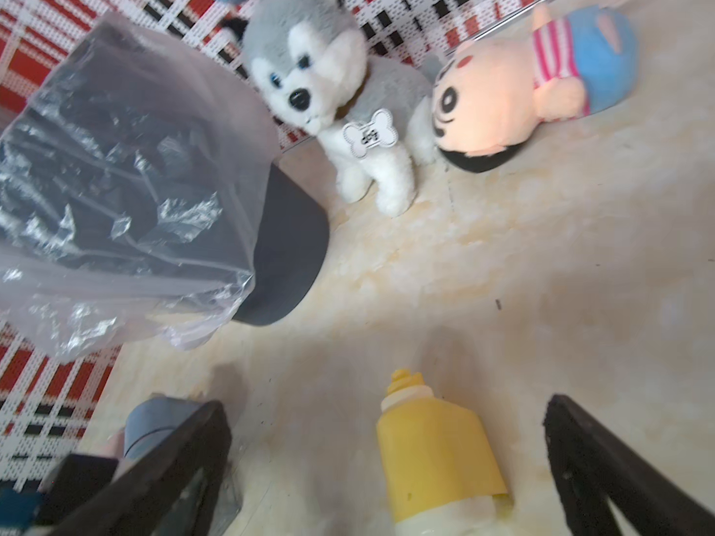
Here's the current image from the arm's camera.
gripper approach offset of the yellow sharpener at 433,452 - 2.0 in
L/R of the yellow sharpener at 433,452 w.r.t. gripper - right
